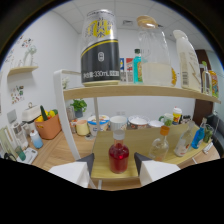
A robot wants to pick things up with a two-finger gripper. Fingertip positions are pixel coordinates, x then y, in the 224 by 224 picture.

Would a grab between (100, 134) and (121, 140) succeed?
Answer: No

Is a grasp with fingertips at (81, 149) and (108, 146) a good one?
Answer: No

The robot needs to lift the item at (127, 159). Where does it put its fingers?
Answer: [[110, 138], [129, 157]]

